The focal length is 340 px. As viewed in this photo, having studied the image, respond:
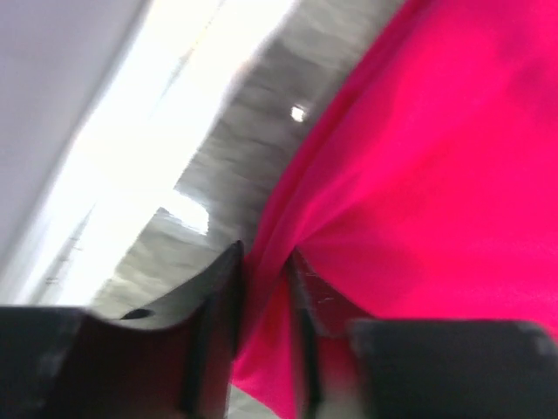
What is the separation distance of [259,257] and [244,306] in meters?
0.021

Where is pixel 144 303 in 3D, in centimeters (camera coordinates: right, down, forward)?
(-6.5, 4.4, 16.5)

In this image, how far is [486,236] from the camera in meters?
0.147

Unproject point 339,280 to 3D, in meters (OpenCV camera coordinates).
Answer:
(0.027, 0.030, 0.149)

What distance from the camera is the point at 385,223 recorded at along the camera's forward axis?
144mm

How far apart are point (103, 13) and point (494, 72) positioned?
14.7 centimetres

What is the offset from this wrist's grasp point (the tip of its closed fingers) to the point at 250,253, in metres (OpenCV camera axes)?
(-0.006, 0.001, 0.001)

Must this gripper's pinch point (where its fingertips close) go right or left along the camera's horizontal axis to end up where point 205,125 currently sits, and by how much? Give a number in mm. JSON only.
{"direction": "left", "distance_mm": 24}

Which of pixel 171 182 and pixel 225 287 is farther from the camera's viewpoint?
pixel 171 182

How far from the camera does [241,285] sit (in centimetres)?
14.4

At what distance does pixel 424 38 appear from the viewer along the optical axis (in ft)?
0.401

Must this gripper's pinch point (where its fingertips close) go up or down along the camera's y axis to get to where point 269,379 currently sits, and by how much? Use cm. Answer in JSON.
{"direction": "down", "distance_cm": 5.9}

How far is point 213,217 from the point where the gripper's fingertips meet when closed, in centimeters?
2.7

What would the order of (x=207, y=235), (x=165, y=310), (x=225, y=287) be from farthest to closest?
(x=207, y=235) → (x=225, y=287) → (x=165, y=310)

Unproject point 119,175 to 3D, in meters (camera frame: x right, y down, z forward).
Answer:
(-0.068, -0.016, 0.146)

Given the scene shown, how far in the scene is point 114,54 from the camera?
0.131m

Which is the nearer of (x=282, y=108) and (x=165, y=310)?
(x=165, y=310)

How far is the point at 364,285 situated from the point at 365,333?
0.123m

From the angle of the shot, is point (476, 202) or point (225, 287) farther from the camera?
point (476, 202)

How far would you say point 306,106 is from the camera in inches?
5.45

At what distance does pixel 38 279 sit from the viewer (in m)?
0.161

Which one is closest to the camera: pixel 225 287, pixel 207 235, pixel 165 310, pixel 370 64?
pixel 165 310

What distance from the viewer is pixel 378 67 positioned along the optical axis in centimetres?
12.9

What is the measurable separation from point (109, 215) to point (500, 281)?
0.178 m

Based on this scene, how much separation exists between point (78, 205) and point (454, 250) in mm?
166

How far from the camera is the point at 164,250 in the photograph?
15.6 centimetres

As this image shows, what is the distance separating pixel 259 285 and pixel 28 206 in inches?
4.24
